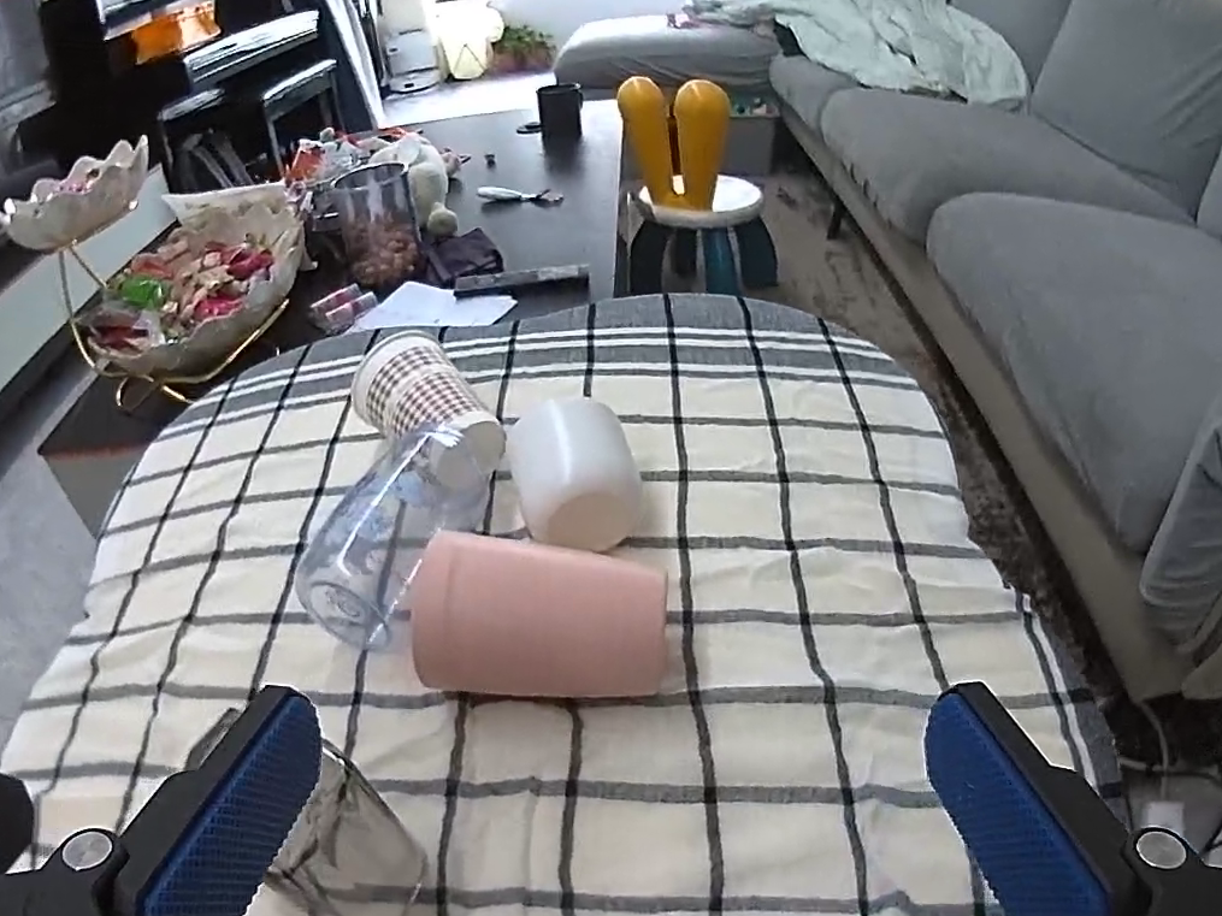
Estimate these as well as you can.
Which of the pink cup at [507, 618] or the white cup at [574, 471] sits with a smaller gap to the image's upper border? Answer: the white cup
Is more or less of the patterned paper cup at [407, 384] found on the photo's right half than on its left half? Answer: less
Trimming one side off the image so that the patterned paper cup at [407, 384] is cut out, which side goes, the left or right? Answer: left
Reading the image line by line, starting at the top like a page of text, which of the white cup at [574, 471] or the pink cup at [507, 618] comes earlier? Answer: the white cup
